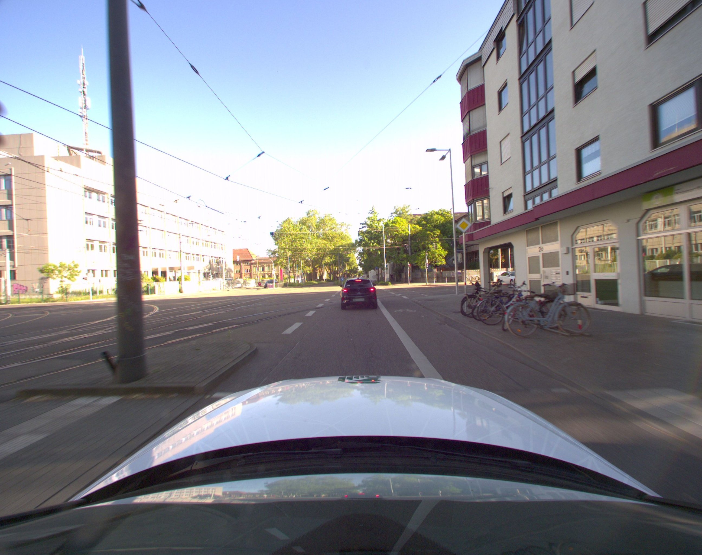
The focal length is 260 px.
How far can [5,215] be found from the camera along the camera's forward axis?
4072cm

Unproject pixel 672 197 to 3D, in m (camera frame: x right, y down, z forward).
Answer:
(7.87, -1.92, 6.53)

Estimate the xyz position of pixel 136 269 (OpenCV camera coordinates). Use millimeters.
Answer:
(-3198, -89, 3837)

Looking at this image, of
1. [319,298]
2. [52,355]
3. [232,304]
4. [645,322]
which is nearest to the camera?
[52,355]

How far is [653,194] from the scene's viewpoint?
273 inches

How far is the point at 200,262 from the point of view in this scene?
78140mm

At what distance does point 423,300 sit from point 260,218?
1091 centimetres

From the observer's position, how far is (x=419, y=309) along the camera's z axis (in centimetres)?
1121

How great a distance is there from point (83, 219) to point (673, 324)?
68.1 meters

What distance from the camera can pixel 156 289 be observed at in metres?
41.1

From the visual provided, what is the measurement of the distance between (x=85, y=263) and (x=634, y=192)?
2625 inches

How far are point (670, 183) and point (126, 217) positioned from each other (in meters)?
11.6

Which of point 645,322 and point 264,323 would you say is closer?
point 645,322

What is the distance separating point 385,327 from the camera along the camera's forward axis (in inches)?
304

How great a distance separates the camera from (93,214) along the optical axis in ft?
155

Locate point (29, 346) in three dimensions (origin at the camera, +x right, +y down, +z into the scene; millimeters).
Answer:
(-8670, 1850, 6982)

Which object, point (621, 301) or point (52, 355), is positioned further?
point (621, 301)

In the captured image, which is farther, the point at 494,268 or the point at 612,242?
the point at 494,268

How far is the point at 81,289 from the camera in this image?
41.3 metres

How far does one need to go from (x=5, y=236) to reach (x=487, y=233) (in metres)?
66.6

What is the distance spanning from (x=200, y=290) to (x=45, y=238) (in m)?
22.1

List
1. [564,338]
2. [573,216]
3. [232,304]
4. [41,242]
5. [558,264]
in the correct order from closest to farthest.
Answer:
[564,338] → [573,216] → [558,264] → [232,304] → [41,242]

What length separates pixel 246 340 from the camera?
6.08 meters
